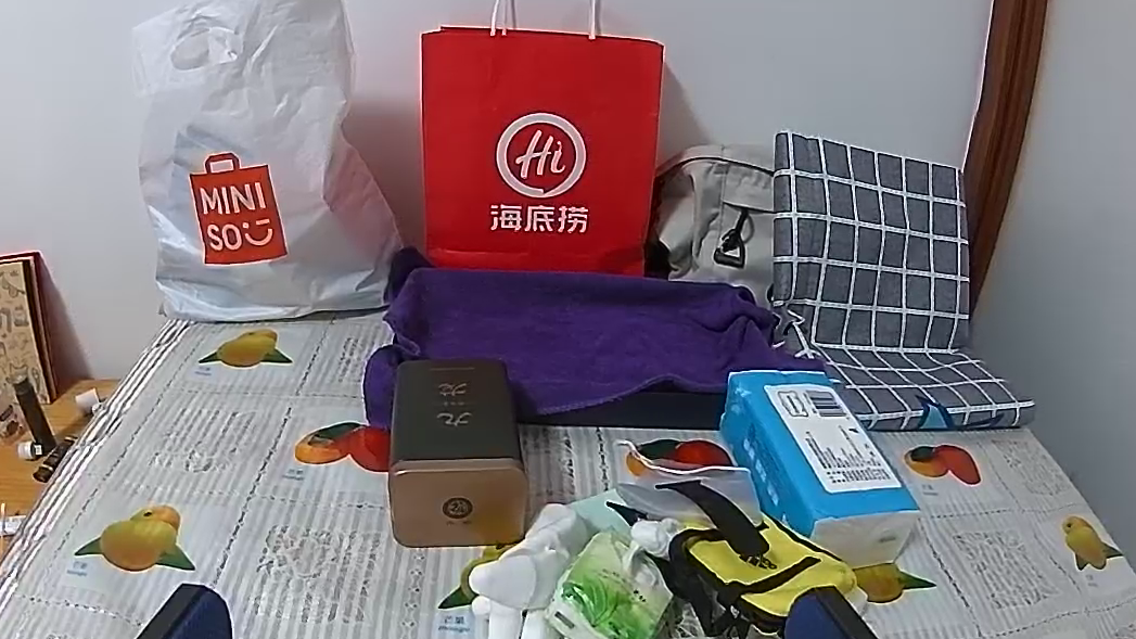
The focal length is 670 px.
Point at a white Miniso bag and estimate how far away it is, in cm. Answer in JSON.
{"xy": [251, 169], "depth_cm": 51.6}
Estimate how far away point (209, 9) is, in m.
0.437
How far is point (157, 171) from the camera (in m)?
0.543
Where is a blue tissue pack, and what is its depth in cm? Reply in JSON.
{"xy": [815, 462], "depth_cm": 40.0}
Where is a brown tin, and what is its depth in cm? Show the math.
Position in the image: (457, 451)
Endpoints: (390, 454), (522, 454)
Apparent span = 522 - 390 = 132 px
True span ~ 7.8 cm
Depth = focal length * true span / apparent span = 670 * 7.8 / 132 = 39.6 cm
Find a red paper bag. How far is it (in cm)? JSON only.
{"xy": [544, 158], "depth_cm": 60.9}
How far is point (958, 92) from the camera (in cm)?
65.9
